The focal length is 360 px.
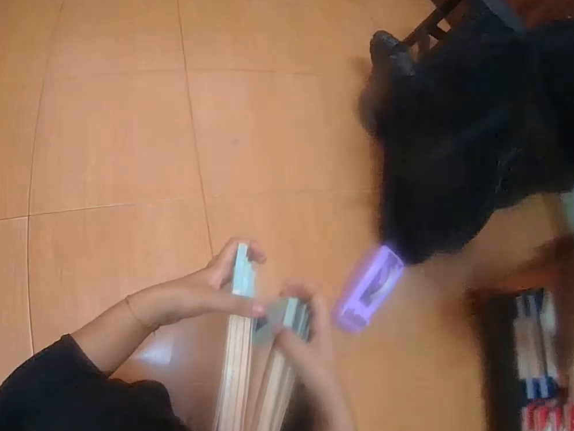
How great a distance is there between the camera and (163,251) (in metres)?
0.711

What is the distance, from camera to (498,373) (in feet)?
2.644

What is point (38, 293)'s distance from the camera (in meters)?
0.571

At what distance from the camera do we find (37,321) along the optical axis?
21.63 inches

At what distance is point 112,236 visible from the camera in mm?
676

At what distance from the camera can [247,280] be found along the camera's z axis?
0.386 m

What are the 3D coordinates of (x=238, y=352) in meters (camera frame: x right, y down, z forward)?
(-0.049, 0.144, 0.353)

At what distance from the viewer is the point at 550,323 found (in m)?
0.682

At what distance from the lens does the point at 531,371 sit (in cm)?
70.0

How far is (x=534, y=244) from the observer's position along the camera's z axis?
95.4cm

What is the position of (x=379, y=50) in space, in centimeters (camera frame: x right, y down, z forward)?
(28.6, -48.9, 95.7)

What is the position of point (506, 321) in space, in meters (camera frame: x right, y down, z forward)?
(0.615, 0.267, 0.810)
